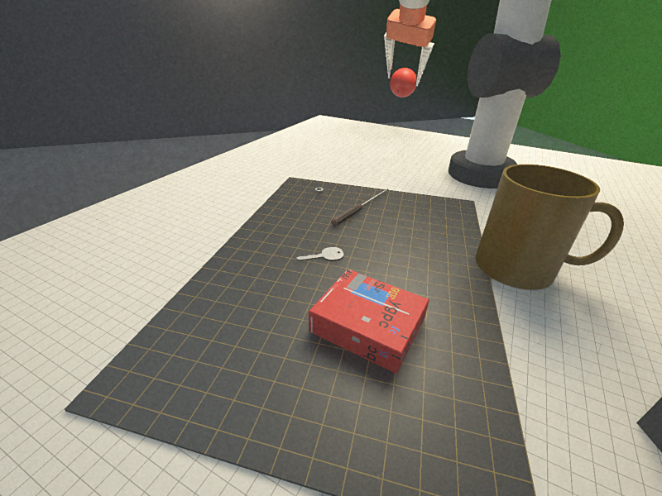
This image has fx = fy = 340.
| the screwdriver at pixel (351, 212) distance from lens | 49.5 cm |
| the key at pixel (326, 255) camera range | 41.3 cm |
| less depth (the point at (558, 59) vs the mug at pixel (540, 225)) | the mug at pixel (540, 225) |
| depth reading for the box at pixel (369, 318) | 29.3 cm |
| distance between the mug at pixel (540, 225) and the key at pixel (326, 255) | 22.9 cm |
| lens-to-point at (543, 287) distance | 37.4 cm |
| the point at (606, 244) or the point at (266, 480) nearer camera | the point at (266, 480) |
